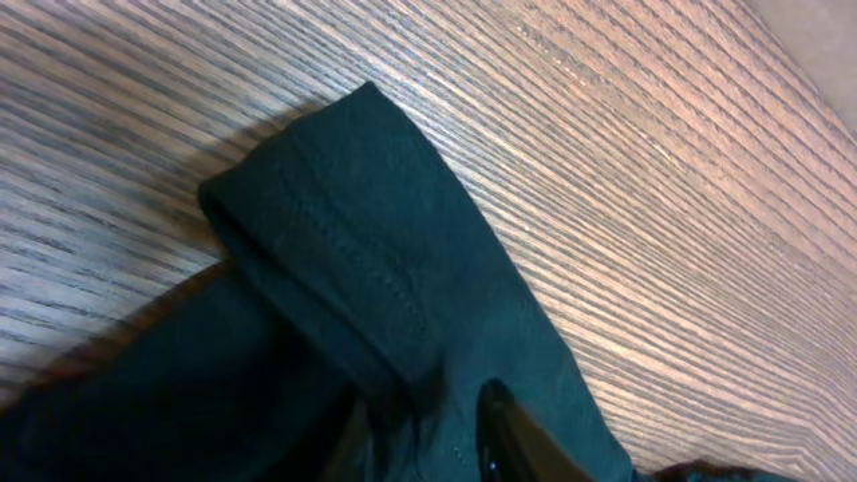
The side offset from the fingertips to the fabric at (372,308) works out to 0.015 metres to the left.
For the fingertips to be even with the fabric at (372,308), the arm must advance 0.027 metres.
